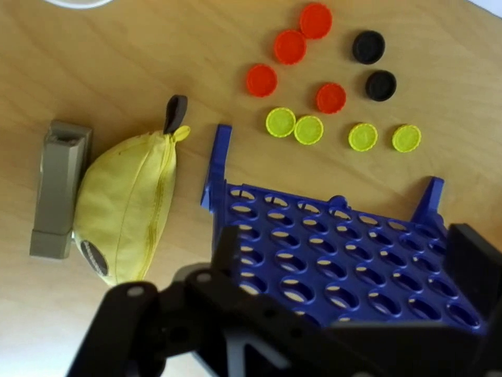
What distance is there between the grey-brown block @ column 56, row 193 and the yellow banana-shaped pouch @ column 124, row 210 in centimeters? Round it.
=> 7 cm
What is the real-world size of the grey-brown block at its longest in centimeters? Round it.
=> 14 cm
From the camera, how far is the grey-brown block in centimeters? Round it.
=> 38 cm
